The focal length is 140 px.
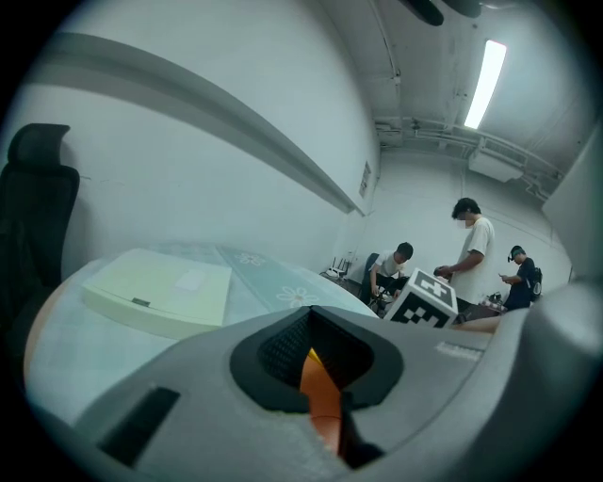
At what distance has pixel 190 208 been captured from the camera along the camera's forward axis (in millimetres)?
665

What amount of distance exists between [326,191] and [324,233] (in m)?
0.581

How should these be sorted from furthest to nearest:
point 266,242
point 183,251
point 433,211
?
point 433,211 > point 266,242 > point 183,251

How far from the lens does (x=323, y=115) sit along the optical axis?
1.000 m

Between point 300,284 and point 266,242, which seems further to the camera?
point 266,242

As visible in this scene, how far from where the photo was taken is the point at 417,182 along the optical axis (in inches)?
94.36

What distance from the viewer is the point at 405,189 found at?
8.351ft

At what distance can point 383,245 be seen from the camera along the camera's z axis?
2.748m

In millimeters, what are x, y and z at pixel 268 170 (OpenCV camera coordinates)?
(-263, -524, 1000)

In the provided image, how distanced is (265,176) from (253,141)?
260 millimetres

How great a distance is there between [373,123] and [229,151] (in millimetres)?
2674

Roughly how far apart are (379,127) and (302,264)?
9.550ft

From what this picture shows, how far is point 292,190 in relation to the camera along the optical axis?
4.107 feet

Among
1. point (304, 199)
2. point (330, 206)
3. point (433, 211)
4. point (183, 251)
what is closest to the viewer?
point (183, 251)

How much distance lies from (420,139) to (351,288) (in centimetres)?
339.7

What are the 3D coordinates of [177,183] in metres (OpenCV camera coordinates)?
(-0.661, -0.298, 0.571)

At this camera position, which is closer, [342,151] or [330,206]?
[342,151]

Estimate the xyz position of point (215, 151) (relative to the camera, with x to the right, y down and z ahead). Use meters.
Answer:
(-0.511, -0.514, 0.665)

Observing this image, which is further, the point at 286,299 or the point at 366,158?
the point at 366,158

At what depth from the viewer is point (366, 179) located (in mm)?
2324

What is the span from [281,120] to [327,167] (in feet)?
2.190

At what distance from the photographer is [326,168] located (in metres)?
1.274

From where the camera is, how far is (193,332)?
195 millimetres
